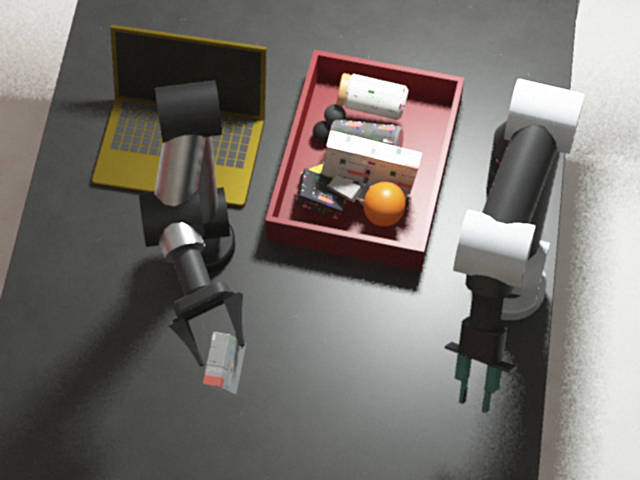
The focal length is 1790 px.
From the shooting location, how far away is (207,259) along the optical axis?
3336mm

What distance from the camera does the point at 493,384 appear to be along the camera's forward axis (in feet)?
9.96

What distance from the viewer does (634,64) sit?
4.46 meters

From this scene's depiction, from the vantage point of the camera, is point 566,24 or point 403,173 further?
point 566,24

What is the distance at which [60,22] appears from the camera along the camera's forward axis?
4525mm

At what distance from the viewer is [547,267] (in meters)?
3.37

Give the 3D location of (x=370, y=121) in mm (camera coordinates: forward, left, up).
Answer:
(3530, -99, 233)

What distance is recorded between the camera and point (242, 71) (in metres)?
3.44

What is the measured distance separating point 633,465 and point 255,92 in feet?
3.97

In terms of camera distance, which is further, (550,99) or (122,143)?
(122,143)

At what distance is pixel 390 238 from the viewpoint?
3.40 meters

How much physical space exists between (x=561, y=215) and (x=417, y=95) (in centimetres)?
80.9

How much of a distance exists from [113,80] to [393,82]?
559 mm

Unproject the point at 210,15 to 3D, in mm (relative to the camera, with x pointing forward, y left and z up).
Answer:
(3665, 224, 459)

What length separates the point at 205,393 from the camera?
10.619ft

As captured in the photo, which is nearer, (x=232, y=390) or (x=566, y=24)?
(x=232, y=390)

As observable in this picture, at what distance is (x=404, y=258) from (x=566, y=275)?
0.92 metres
